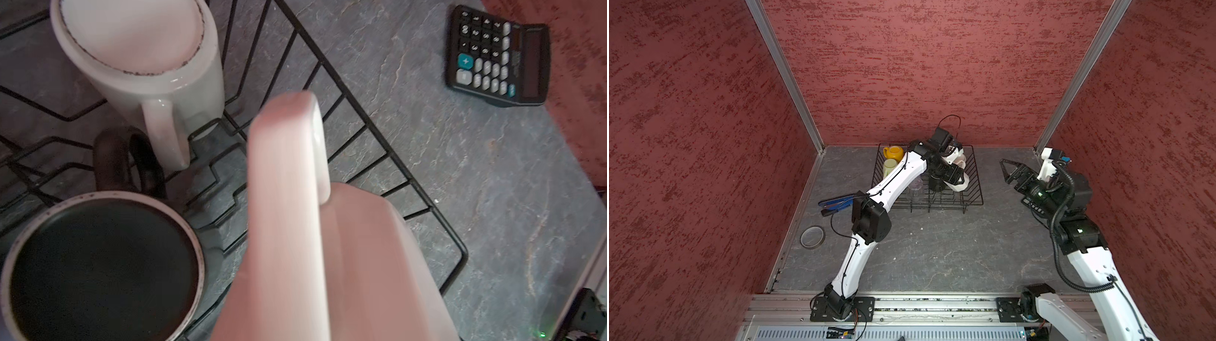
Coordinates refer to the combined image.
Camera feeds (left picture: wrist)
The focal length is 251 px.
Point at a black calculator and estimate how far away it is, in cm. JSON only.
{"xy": [496, 55], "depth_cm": 35.3}
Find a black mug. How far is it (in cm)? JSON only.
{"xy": [100, 278], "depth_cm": 11.8}
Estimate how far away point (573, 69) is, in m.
0.413
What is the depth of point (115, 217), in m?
0.121
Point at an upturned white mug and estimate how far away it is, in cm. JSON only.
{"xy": [131, 41], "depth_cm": 14.2}
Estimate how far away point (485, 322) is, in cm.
34.6
